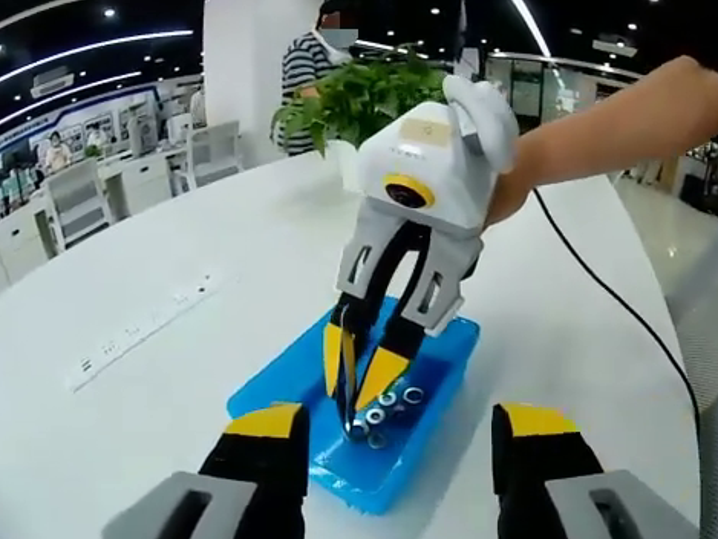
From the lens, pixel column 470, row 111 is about 13.9 centimeters away.
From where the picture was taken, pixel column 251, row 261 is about 47.8 centimeters away.
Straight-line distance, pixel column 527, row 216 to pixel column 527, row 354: 39.7 centimeters.
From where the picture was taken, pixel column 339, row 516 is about 16.6 centimeters away.
